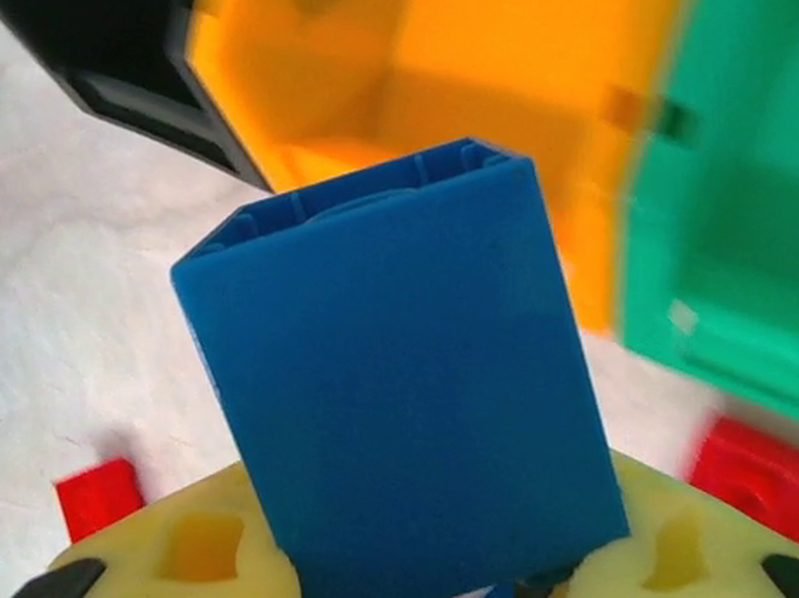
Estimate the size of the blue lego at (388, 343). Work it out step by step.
Actual size ≈ 4.9 cm
Edges: (338, 177), (465, 591)
Size in pixels = sqrt((465 - 338)^2 + (591 - 177)^2) = 433 px
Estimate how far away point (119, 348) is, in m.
0.338
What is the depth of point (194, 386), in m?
0.310
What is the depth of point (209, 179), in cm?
29.8
